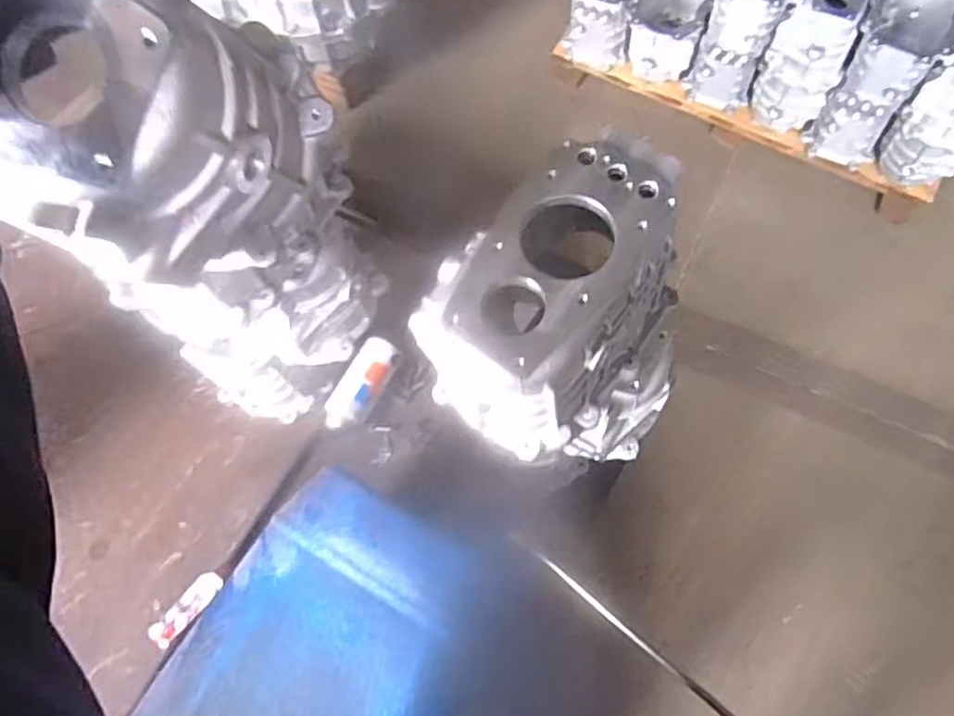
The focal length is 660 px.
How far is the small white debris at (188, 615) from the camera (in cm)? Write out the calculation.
Edges: (220, 574), (153, 644)
True size ≈ 12.9 cm
Apparent size = sqrt((220 - 153)^2 + (644 - 574)^2) = 97 px
Distance = focal length * true size / apparent size = 660 * 12.9 / 97 = 87.8 cm
